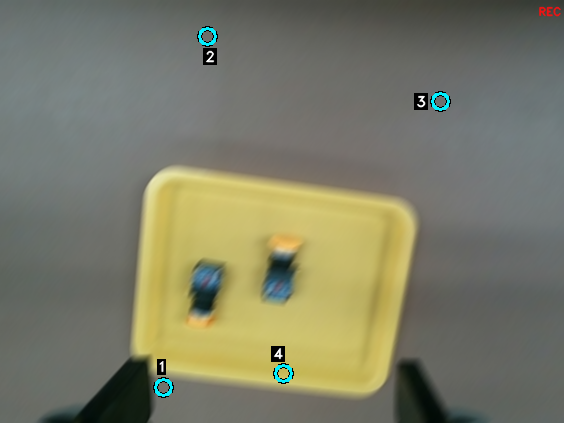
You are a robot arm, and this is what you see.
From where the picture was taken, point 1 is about 57.8 cm away.
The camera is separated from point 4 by 55.5 cm.
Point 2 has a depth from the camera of 51.5 cm.
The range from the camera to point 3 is 51.8 cm.
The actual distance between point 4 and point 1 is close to 16.8 cm.
